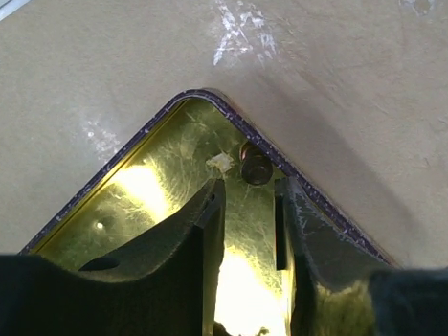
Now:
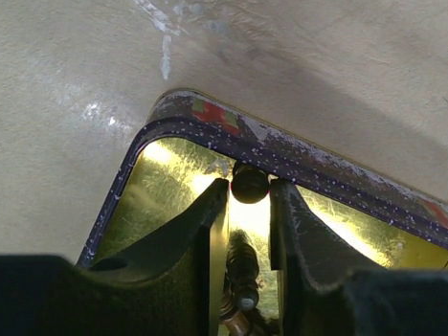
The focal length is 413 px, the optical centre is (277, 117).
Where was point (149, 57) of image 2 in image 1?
[209, 44]
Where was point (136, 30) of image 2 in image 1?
[208, 21]
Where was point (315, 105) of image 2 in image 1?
[320, 127]
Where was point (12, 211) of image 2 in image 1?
[52, 125]
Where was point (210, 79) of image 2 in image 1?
[247, 77]
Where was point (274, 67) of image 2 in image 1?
[298, 85]
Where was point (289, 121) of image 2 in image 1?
[296, 132]
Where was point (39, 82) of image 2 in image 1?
[122, 33]
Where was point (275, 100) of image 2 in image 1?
[291, 110]
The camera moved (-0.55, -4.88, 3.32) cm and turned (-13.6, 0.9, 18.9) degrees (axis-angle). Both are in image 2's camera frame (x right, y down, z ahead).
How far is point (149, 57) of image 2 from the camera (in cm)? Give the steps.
In image 1: (209, 44)
Lens distortion: small
Without the rotation = (209, 44) rotated by (13.6, -0.9, -18.9) degrees = (159, -32)
Parallax in y = -32 - 57 = -89 px
Pixels from centre = -32 - 117 = -149 px
Depth = (focal length * move down - pixels from centre * move ahead) / parallax = (413 * (-4.88) - (-149) * 3.32) / (-89) = (-2015.44 - (-494.68)) / (-89) = -1520.76 / (-89) = 17.1 cm
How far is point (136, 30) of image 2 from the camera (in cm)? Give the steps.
In image 1: (208, 21)
Lens distortion: small
Without the rotation = (208, 21) rotated by (13.6, -0.9, -18.9) degrees = (149, -57)
Parallax in y = -57 - 30 = -87 px
Pixels from centre = -57 - 117 = -174 px
Depth = (focal length * move down - pixels from centre * move ahead) / parallax = (413 * (-4.88) - (-174) * 3.32) / (-87) = (-2015.44 - (-577.68)) / (-87) = -1437.76 / (-87) = 16.5 cm
